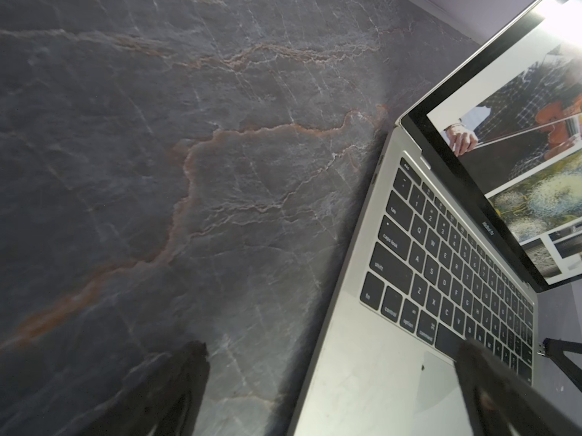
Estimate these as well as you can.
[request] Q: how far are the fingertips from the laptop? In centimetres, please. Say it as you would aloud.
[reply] Twenty-three centimetres
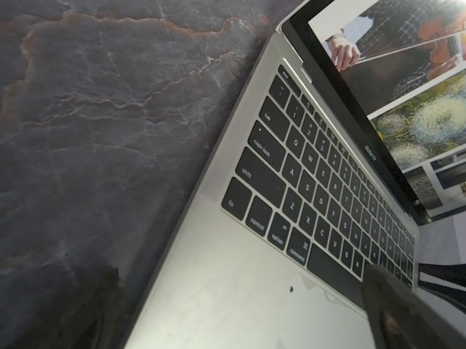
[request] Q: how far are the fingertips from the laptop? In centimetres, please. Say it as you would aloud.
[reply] Nine centimetres
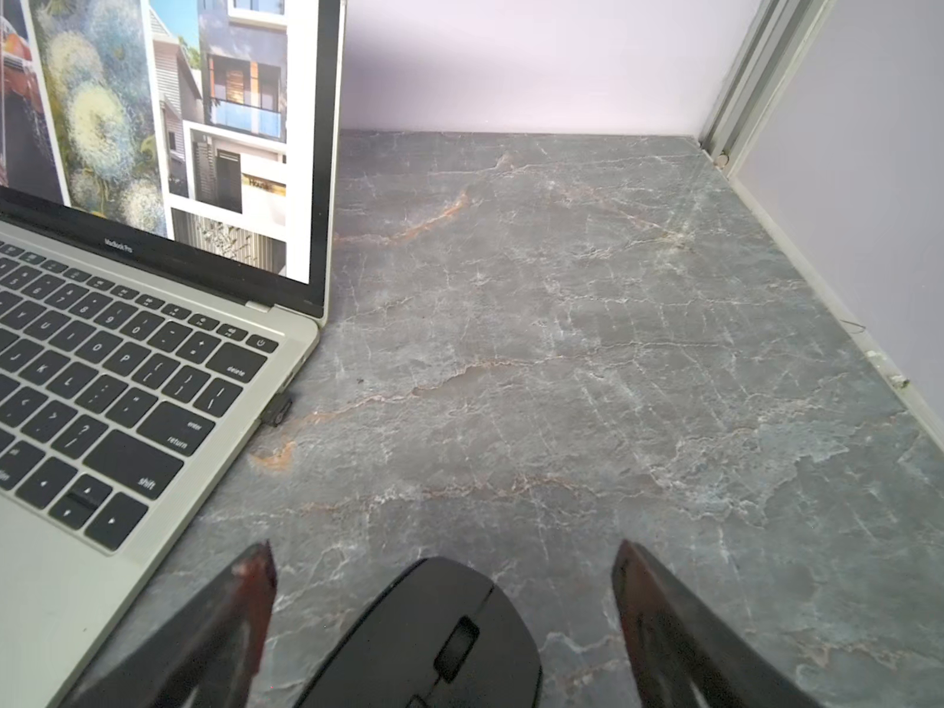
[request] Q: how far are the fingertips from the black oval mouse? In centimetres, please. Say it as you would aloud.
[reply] Four centimetres
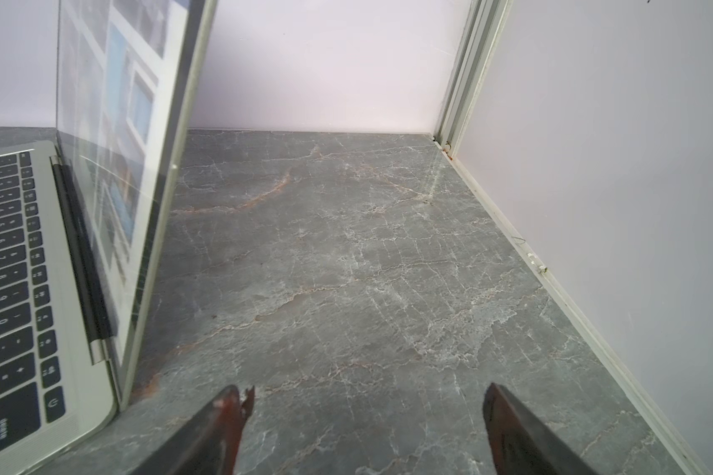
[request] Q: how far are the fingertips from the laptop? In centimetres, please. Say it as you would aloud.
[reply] Twenty-nine centimetres
